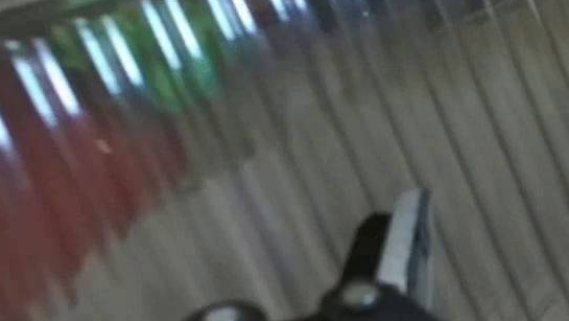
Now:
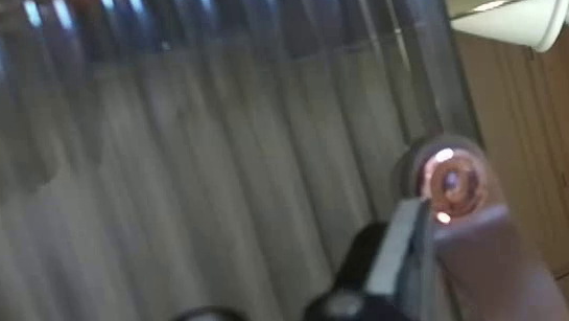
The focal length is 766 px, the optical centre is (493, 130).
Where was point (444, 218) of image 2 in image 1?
out of view
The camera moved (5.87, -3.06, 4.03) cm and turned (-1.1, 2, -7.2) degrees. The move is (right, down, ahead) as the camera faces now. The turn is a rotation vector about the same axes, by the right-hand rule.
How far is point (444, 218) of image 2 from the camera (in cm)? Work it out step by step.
Match in image 1: out of view, so can't triangulate
Depth by eye ≈ 15.9 cm
